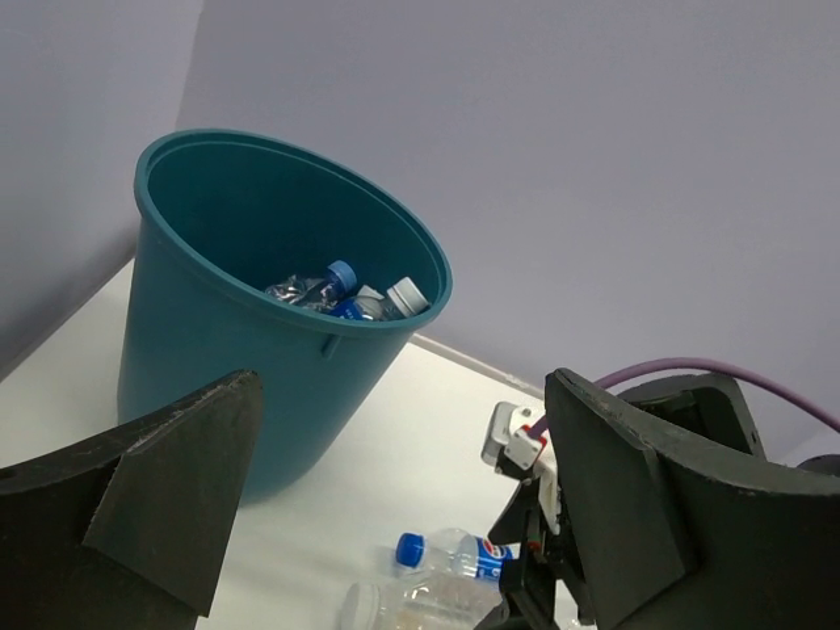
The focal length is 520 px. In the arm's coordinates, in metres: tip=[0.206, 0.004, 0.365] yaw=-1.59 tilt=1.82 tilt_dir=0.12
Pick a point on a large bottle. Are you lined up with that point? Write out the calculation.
Large bottle: pixel (433, 600)
Going straight down, the gripper lands: below the image
Offset right in the image ≈ 0.201 m
Offset up in the image ≈ 0.145 m
Image right, in the arm's axes = (cos(yaw), sin(yaw)) = (cos(-1.59), sin(-1.59)) = (-0.019, -1.000)
Image up, in the arm's axes = (-sin(yaw), cos(yaw)) = (1.000, -0.019)
Move = offset right × image right + offset up × image up = 0.201 × (-0.019, -1.000) + 0.145 × (1.000, -0.019) = (0.141, -0.204) m
Target = tip + move = (0.206, 0.004) + (0.141, -0.204) = (0.347, -0.200) m
Length of the move = √(0.141² + (-0.204)²) = 0.248 m
Lined up (within 0.02 m)? 0.248 ≥ 0.02, so no
